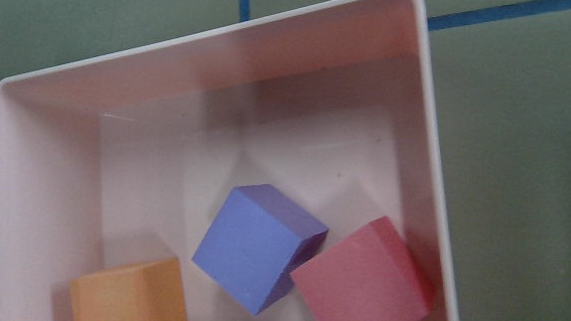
width of the purple block at 261,235 in scene: 6.3 centimeters
the purple block at 261,235 camera range: 31.0 centimeters
